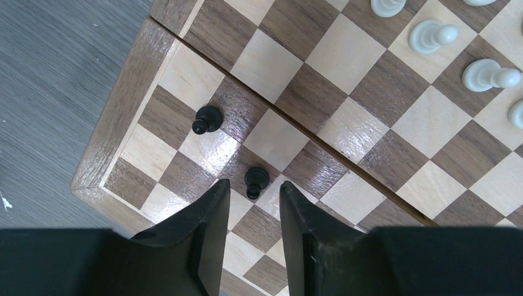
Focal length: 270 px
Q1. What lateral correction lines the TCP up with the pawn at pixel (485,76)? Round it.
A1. Right by 11 cm

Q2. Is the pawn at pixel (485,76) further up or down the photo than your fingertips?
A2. Up

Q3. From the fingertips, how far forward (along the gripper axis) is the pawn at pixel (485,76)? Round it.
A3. 3 cm

